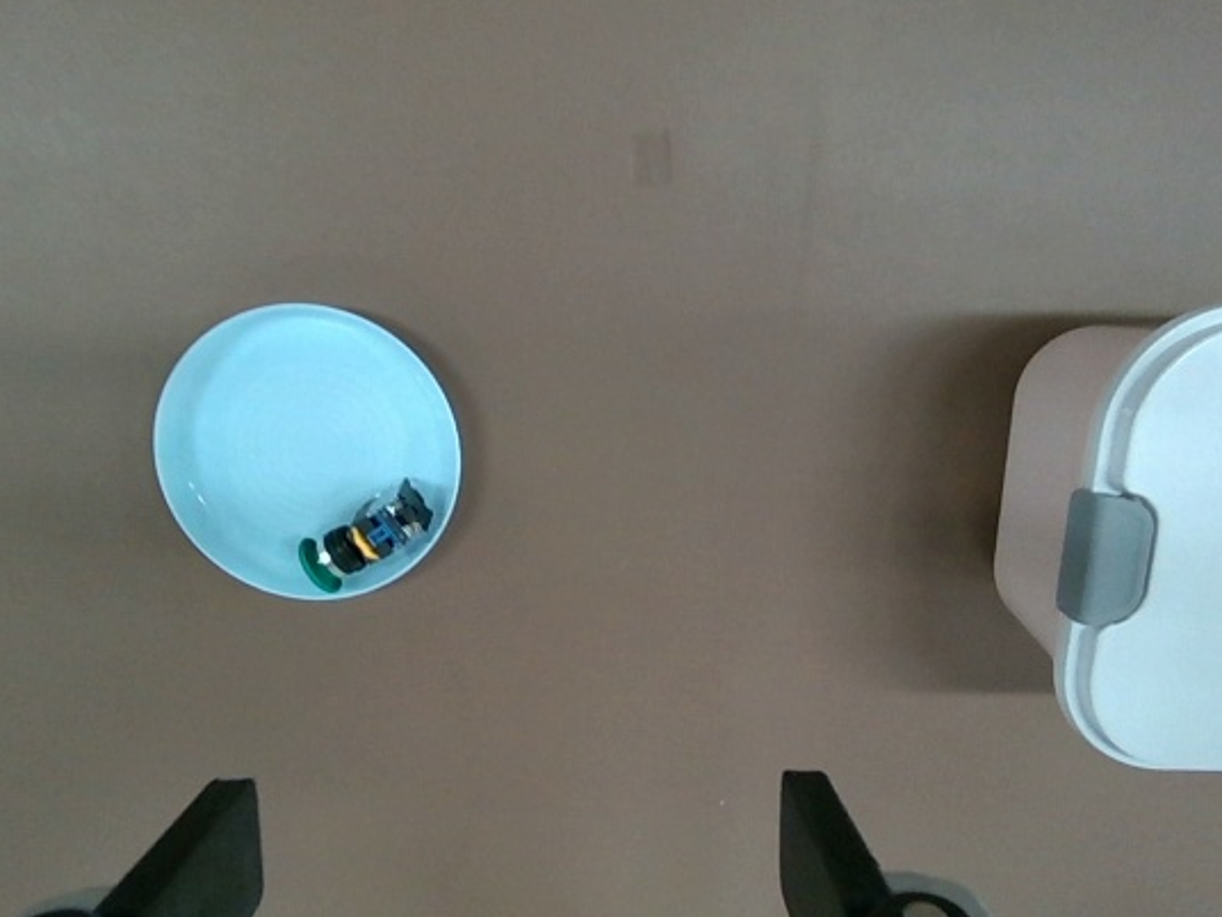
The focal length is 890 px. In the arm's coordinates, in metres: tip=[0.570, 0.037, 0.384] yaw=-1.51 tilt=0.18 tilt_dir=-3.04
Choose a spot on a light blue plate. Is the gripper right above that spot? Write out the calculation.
Light blue plate: pixel (297, 411)
Going straight down, the gripper lands at: (558, 390)
Error right in the image ≈ -0.161 m
Error up in the image ≈ -0.008 m
Image right, in the arm's axes = (cos(yaw), sin(yaw)) = (cos(-1.51), sin(-1.51)) = (0.061, -0.998)
Image up, in the arm's axes = (-sin(yaw), cos(yaw)) = (0.998, 0.061)
Move = error right × image right + error up × image up = -0.161 × (0.061, -0.998) + (-0.008) × (0.998, 0.061) = (-0.018, 0.160) m
Target = tip + move = (0.570, 0.037) + (-0.018, 0.160) = (0.552, 0.197) m
Distance to move = √((-0.018)² + 0.160²) = 0.161 m
Lined up (within 0.02 m)? 0.161 ≥ 0.02, so no
